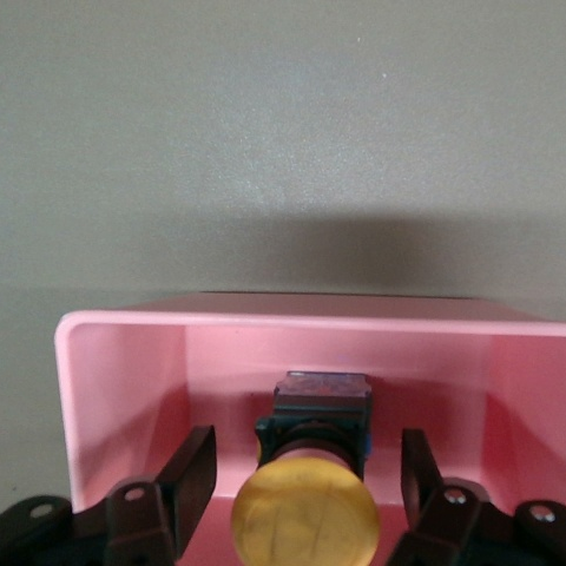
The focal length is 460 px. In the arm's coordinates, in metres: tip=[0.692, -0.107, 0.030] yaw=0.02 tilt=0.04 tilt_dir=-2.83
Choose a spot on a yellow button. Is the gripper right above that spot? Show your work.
Yellow button: at (304, 515)
Going straight down, the gripper lands at: (311, 450)
Offset right in the image ≈ 0.003 m
Offset up in the image ≈ 0.007 m, ignoring height (the point only appears below the landing spot because of the viewpoint)
Image right, in the arm's axes = (cos(yaw), sin(yaw)) = (cos(0.02), sin(0.02)) = (1.000, 0.020)
Image up, in the arm's axes = (-sin(yaw), cos(yaw)) = (-0.020, 1.000)
Move = offset right · image right + offset up · image up = 0.003 · (1.000, 0.020) + 0.007 · (-0.020, 1.000) = (0.003, 0.007) m
New position = tip + move = (0.692, -0.107) + (0.003, 0.007) = (0.695, -0.100) m
Length of the move = √(0.003² + 0.007²) = 0.008 m
Lined up (within 0.02 m)? 0.008 < 0.02, so yes
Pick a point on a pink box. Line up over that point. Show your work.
Pink box: at (326, 326)
Going straight down, the gripper lands at: (311, 450)
Offset right in the image ≈ 0.009 m
Offset up in the image ≈ 0.054 m
Image right, in the arm's axes = (cos(yaw), sin(yaw)) = (cos(0.02), sin(0.02)) = (1.000, 0.020)
Image up, in the arm's axes = (-sin(yaw), cos(yaw)) = (-0.020, 1.000)
Move = offset right · image right + offset up · image up = 0.009 · (1.000, 0.020) + 0.054 · (-0.020, 1.000) = (0.008, 0.054) m
New position = tip + move = (0.692, -0.107) + (0.008, 0.054) = (0.700, -0.053) m
Length of the move = √(0.008² + 0.054²) = 0.055 m
Already lined up (within 0.02 m)? 0.055 ≥ 0.02, so no
